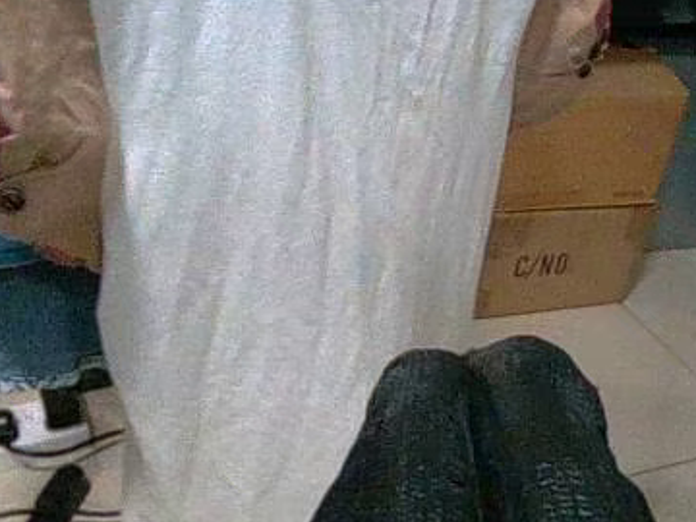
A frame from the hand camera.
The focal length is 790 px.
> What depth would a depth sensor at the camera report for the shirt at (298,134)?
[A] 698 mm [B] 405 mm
[B] 405 mm
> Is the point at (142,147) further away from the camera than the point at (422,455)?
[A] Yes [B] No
[A] Yes
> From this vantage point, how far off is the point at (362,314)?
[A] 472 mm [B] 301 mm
[A] 472 mm
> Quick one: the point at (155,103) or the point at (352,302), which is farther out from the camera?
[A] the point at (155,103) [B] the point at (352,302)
[B] the point at (352,302)
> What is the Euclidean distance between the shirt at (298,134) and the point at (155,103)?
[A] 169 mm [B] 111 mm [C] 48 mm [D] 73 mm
[D] 73 mm
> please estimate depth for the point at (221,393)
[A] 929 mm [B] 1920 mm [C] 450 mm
[C] 450 mm
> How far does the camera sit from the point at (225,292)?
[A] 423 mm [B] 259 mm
[A] 423 mm
